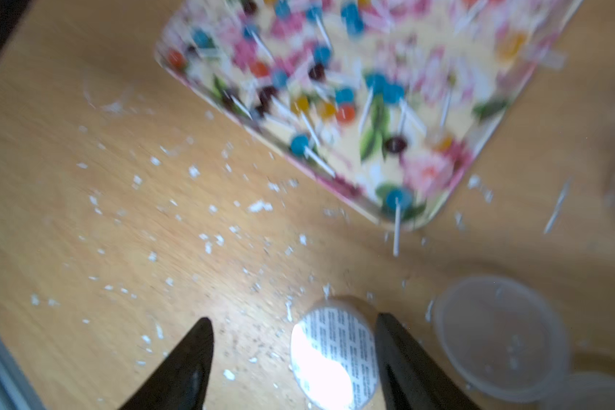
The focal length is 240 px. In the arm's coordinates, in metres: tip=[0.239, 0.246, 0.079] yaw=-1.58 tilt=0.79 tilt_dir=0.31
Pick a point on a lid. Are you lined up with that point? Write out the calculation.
Lid: at (336, 355)
Where the gripper would land if lowered straight down: (322, 304)
Error right in the image: about 0.007 m
Error up in the image: about -0.027 m
Image right, in the arm's axes = (cos(yaw), sin(yaw)) = (cos(-1.58), sin(-1.58)) = (-0.009, -1.000)
Image up, in the arm's axes = (-sin(yaw), cos(yaw)) = (1.000, -0.009)
Move = error right * image right + error up * image up = 0.007 * (-0.009, -1.000) + (-0.027) * (1.000, -0.009) = (-0.027, -0.007) m
Goal = tip + move = (0.239, 0.246) + (-0.027, -0.007) = (0.212, 0.239) m
Length of the move = sqrt((-0.027)^2 + (-0.007)^2) = 0.028 m
Lined up (within 0.02 m)? 0.028 >= 0.02, so no
